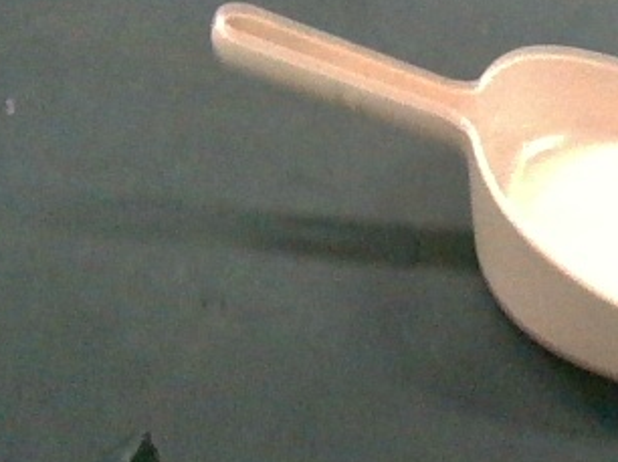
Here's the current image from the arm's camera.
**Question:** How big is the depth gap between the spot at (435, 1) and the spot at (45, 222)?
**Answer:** 24.4 cm

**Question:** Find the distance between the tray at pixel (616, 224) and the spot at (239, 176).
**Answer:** 20.3 cm

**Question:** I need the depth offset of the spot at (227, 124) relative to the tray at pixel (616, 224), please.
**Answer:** 8.8 cm

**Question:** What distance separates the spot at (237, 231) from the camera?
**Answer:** 41.6 cm

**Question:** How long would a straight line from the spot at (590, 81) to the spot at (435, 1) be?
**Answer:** 23.3 cm

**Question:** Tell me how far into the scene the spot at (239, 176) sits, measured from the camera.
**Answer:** 45.4 cm

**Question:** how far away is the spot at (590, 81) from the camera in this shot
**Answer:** 46.6 cm

